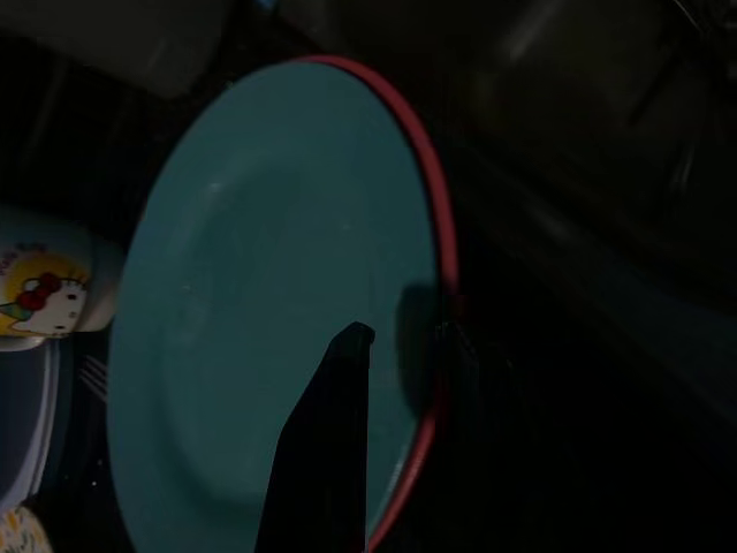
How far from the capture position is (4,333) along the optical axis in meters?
0.29

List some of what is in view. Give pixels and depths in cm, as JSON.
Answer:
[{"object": "teal plate", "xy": [266, 266], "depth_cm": 19.7}]

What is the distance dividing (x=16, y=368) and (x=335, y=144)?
1.072 feet

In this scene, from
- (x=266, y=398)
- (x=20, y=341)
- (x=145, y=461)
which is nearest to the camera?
(x=266, y=398)

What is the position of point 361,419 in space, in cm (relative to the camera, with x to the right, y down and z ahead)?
(-0.2, 2.4, 7.5)

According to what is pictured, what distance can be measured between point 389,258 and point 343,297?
0.03 m

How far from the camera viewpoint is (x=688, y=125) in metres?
0.30

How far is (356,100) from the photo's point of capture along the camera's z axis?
5.91 inches

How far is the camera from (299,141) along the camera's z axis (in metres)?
0.18

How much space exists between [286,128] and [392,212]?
77 millimetres

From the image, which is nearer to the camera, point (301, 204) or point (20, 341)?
point (301, 204)

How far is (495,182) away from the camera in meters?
0.18

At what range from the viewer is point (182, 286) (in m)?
0.24

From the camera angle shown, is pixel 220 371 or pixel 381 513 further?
pixel 220 371

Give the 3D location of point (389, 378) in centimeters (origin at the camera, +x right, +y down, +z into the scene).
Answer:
(0.5, 2.8, 12.3)

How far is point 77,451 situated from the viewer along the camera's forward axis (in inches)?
13.48

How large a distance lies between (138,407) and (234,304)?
0.08 m

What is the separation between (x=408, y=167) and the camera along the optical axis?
0.13 meters
